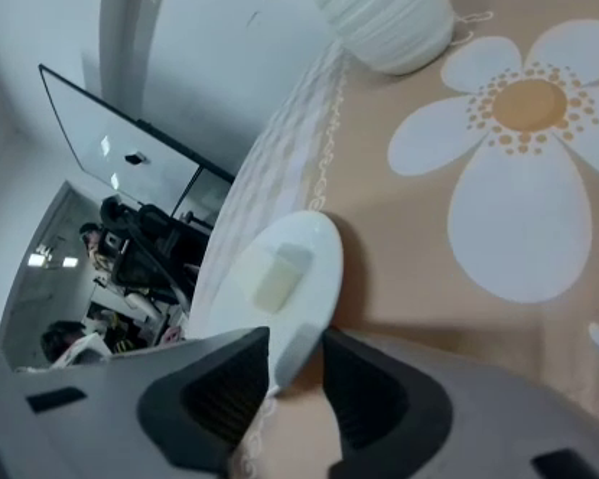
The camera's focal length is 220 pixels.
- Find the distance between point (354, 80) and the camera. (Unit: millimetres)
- approx. 223 millimetres
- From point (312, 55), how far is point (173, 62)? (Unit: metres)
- approx. 0.632 metres
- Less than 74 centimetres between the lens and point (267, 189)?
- yes
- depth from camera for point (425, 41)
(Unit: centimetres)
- approx. 12.4 centimetres
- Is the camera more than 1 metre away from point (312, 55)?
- no
